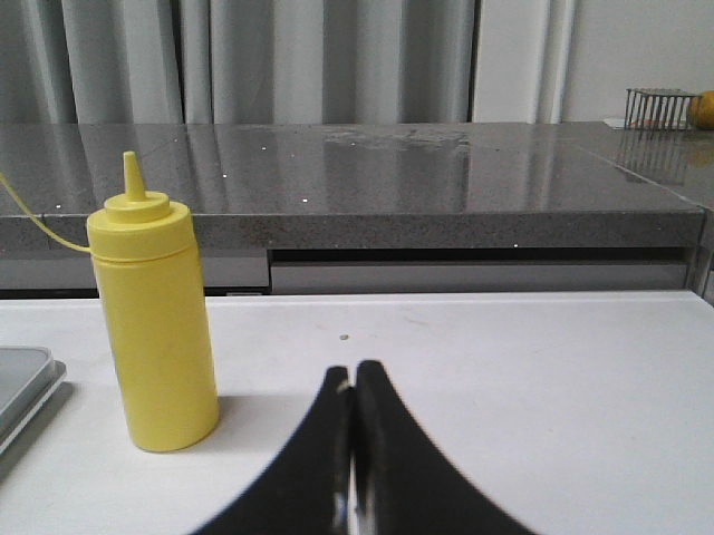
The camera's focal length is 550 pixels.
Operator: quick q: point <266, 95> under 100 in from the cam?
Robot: yes
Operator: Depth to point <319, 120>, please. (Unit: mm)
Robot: 1142 mm from the camera.
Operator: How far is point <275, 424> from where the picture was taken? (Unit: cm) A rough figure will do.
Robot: Close to 40 cm.
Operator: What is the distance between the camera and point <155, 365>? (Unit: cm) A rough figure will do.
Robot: Estimated at 35 cm.
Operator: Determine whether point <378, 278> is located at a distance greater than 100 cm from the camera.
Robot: no
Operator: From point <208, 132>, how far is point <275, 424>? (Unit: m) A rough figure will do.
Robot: Around 0.75 m.
